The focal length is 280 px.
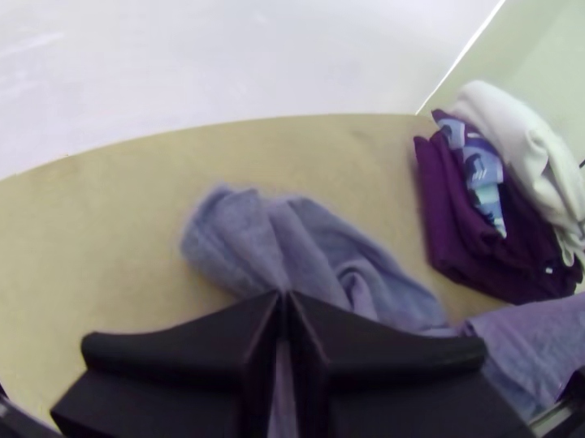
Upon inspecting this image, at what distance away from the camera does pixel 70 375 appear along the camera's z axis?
0.294 ft

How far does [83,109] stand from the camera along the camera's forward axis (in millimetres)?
224

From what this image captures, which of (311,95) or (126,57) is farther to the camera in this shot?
(311,95)

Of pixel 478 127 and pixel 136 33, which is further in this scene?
pixel 478 127

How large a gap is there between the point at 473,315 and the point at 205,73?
1.332 ft

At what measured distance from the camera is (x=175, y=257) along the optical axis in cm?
15.4

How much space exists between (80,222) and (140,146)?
0.079 meters

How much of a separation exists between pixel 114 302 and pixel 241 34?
0.311m

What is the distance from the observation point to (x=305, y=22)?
0.313 m

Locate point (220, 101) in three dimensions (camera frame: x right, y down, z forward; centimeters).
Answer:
(-9.6, -16.0, 34.9)

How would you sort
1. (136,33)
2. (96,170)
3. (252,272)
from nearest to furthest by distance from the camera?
(252,272)
(96,170)
(136,33)

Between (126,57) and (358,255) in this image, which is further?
(126,57)

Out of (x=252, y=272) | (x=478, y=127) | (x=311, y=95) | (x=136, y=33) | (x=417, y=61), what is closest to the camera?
(x=252, y=272)

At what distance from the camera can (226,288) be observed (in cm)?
15.5

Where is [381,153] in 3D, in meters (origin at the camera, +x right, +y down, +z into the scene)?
(0.109, -0.080, 0.324)

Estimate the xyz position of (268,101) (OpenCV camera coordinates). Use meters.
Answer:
(-0.036, -0.181, 0.405)

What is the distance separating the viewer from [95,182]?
0.511 ft

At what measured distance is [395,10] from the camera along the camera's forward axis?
0.365m

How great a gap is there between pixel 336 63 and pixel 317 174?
0.287 meters

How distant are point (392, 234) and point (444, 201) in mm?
67

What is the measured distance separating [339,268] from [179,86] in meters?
0.276

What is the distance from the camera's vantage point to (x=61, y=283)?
113 mm

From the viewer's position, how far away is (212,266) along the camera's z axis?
0.139 meters
